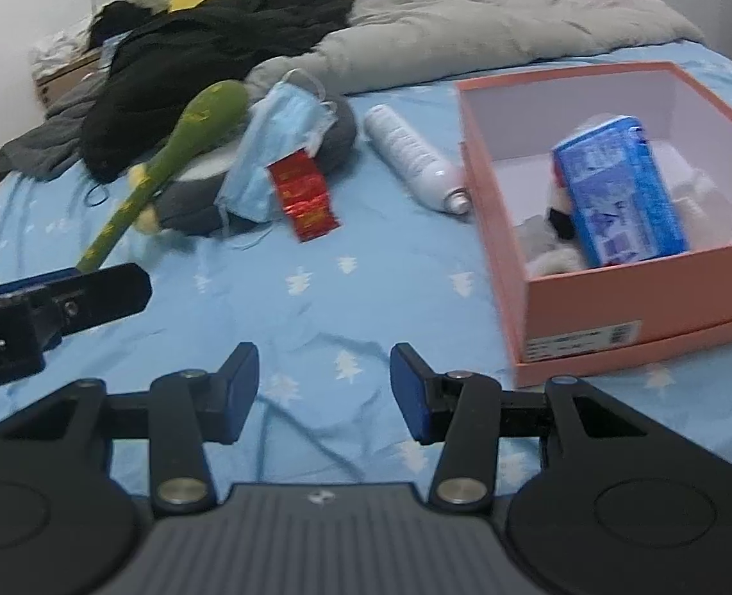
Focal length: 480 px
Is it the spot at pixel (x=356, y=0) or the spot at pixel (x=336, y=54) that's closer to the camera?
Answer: spot at pixel (x=336, y=54)
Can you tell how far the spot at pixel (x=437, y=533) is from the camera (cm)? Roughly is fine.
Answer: 5
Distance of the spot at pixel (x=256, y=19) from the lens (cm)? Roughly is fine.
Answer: 78
